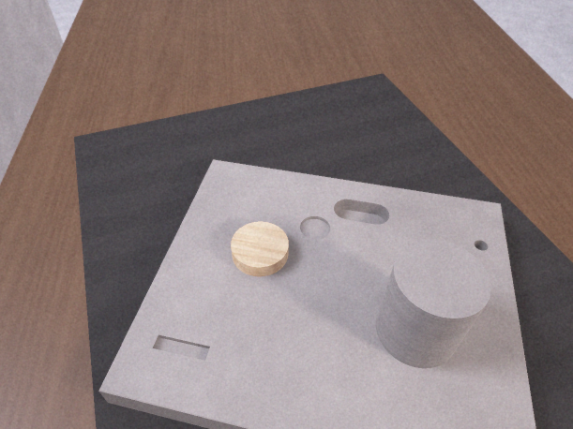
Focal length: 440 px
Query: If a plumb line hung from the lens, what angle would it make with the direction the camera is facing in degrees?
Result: 42
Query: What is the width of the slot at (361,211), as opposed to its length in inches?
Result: 0.8
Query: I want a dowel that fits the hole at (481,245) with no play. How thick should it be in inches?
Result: 0.3
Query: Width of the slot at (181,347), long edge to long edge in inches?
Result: 0.3
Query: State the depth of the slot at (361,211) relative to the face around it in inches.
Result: 0.4
